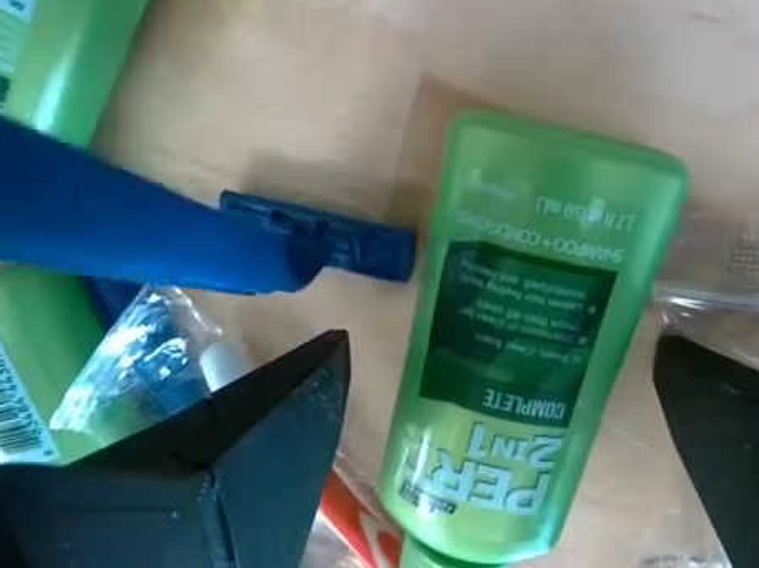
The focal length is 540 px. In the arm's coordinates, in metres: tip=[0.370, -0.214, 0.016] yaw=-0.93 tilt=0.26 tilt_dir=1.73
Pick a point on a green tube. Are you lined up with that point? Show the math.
Green tube: at (557, 213)
Going straight down, the gripper lands at: (508, 367)
Gap right in the image ≈ 0.009 m
Gap up in the image ≈ 0.034 m
Image right, in the arm's axes = (cos(yaw), sin(yaw)) = (cos(-0.93), sin(-0.93)) = (0.598, -0.802)
Image up, in the arm's axes = (-sin(yaw), cos(yaw)) = (0.802, 0.598)
Move = gap right × image right + gap up × image up = 0.009 × (0.598, -0.802) + 0.034 × (0.802, 0.598) = (0.033, 0.013) m
New position = tip + move = (0.370, -0.214) + (0.033, 0.013) = (0.403, -0.201) m
Length of the move = √(0.033² + 0.013²) = 0.035 m
Lined up (within 0.02 m)? 0.035 ≥ 0.02, so no
